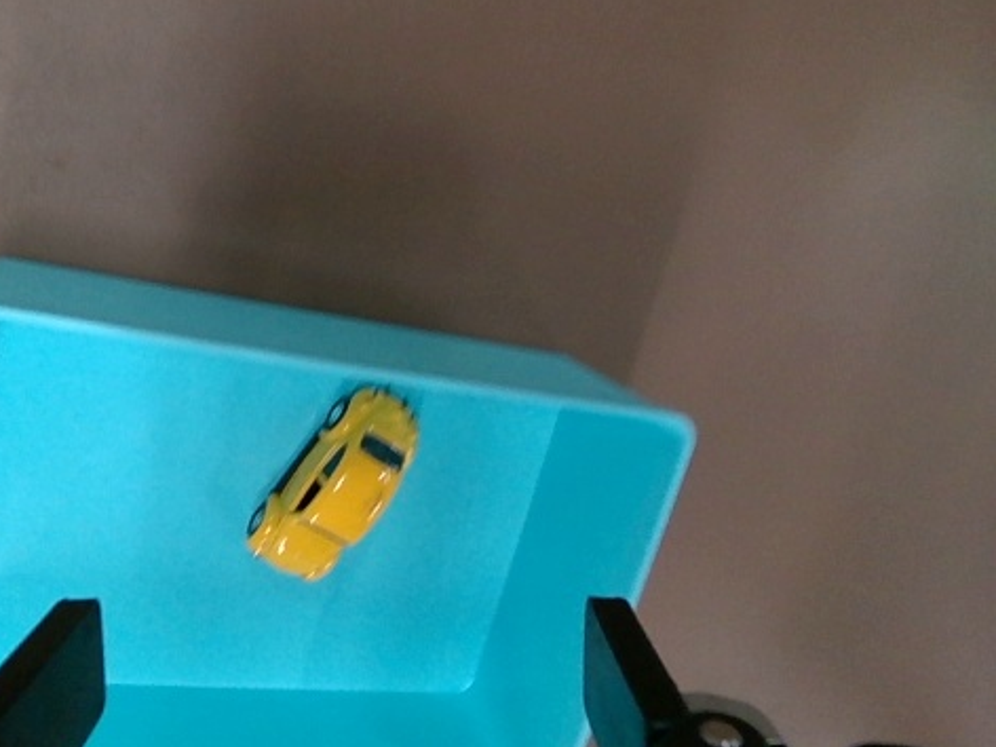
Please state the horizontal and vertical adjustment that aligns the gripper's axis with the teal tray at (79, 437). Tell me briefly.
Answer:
It's 14.3 cm left and 2.2 cm down.
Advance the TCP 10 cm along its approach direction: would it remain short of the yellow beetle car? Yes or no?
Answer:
yes
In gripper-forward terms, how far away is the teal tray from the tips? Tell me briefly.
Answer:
Roughly 22.6 cm.
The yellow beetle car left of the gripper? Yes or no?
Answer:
yes
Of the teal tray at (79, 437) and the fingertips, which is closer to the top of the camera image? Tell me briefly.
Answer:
The teal tray at (79, 437) is nearer the top of the camera image than the fingertips.
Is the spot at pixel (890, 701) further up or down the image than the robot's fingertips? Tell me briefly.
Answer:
The spot at pixel (890, 701) is further down in the image.
